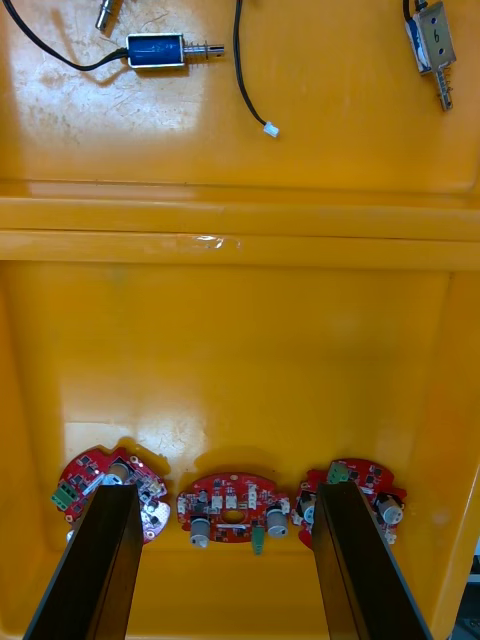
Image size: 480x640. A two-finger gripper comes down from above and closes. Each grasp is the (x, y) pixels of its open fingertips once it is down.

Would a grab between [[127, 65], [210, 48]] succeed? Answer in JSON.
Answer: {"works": false, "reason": "finger_hits_object"}

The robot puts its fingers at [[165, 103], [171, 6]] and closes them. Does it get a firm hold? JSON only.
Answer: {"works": true}

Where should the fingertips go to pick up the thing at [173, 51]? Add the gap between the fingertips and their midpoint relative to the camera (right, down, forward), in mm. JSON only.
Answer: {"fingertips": [[177, 16], [180, 92]], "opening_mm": 37, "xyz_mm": [-29, -141, 216]}

